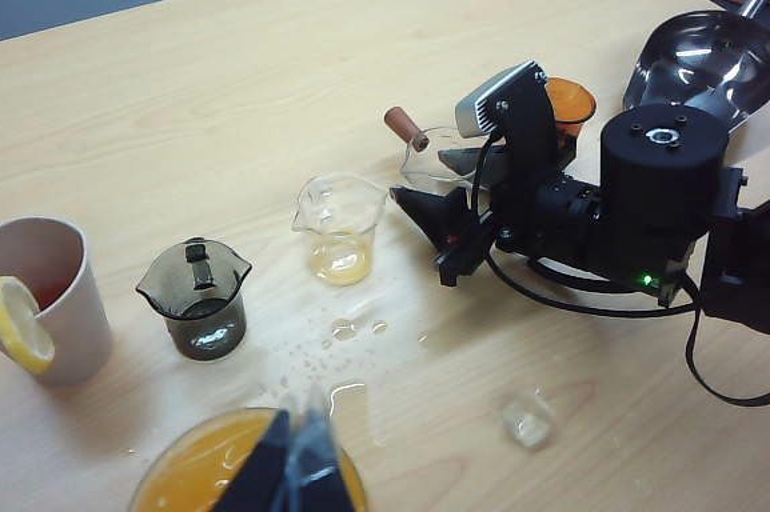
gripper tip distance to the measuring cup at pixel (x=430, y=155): 41.0 cm
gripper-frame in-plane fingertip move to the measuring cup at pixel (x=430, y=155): right: 6.8 cm, then down: 13.2 cm
